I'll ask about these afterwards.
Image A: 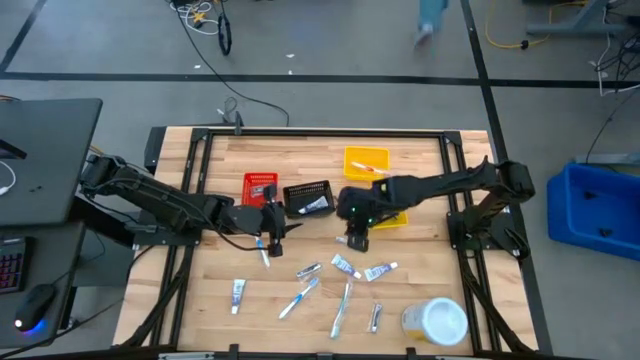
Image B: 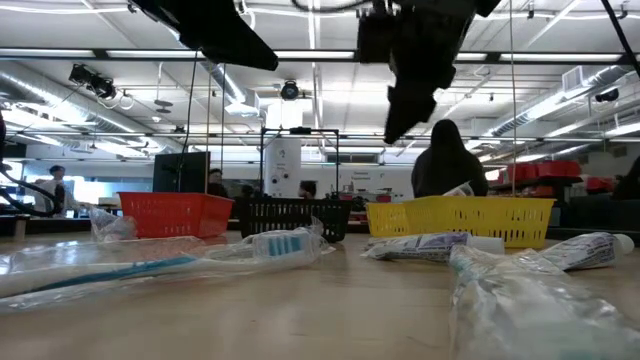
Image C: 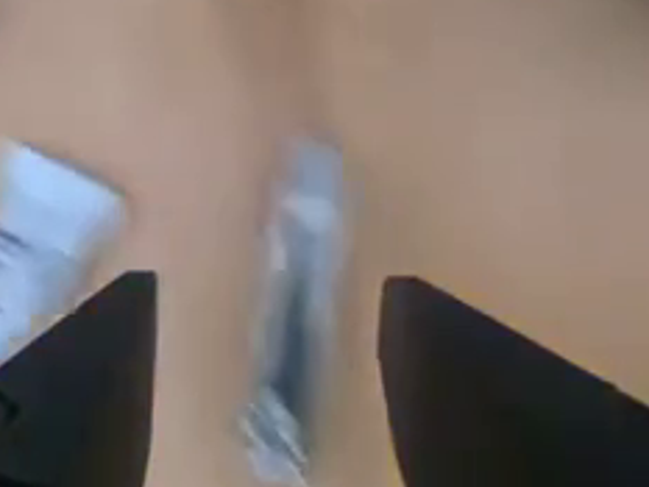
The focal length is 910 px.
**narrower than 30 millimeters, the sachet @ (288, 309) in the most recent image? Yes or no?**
Yes.

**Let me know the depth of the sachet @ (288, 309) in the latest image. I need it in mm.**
217 millimeters.

